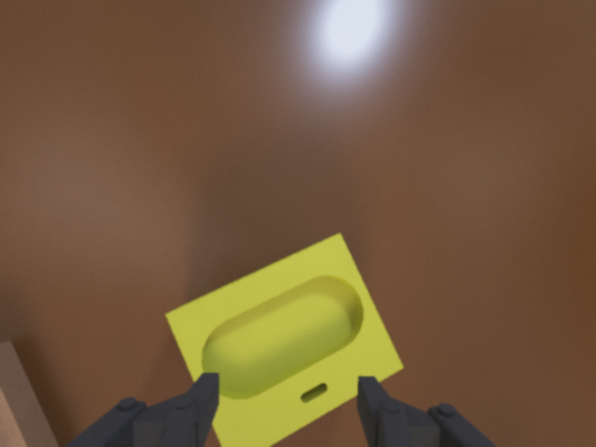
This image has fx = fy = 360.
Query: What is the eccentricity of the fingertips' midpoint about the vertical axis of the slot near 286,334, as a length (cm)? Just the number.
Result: 1.3
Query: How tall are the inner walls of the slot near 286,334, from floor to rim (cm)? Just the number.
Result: 1.0
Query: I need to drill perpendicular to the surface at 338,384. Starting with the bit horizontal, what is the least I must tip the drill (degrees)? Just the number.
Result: 90
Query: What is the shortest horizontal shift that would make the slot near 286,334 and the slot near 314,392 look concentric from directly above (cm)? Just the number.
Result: 3.0
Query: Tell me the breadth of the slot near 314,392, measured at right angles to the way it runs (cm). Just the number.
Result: 0.5
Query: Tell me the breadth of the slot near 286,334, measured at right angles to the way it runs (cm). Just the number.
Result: 3.6
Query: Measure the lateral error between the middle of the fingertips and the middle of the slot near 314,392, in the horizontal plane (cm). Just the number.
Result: 2.4
